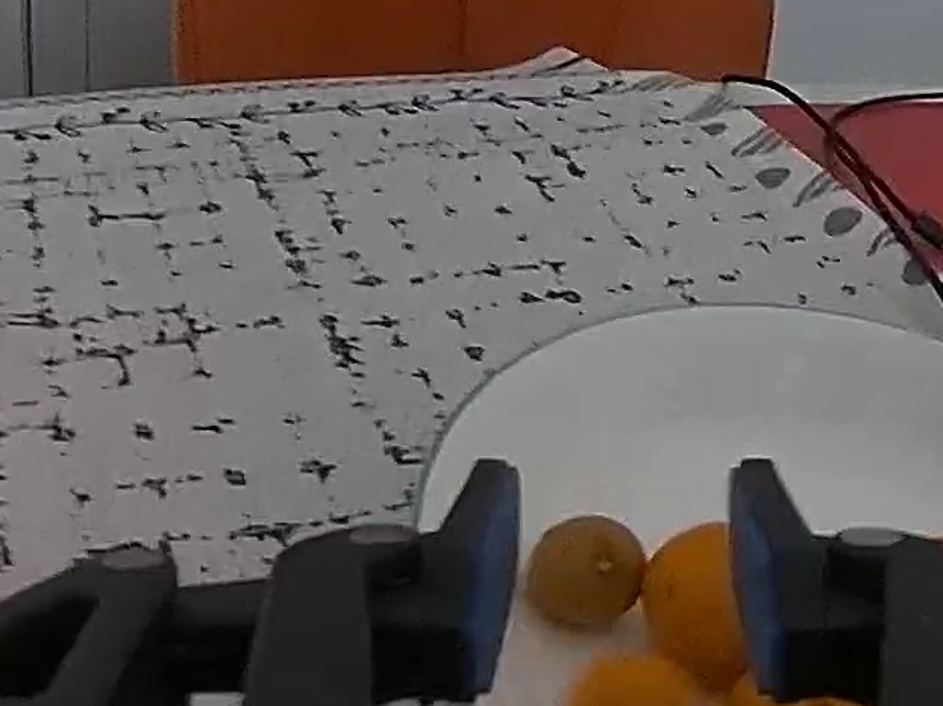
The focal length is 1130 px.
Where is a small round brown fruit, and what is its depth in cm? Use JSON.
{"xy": [584, 571], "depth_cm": 24.4}
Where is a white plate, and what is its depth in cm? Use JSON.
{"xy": [887, 427], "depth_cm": 32.0}
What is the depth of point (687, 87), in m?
0.59
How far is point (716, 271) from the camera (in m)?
0.42
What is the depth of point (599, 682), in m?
0.21
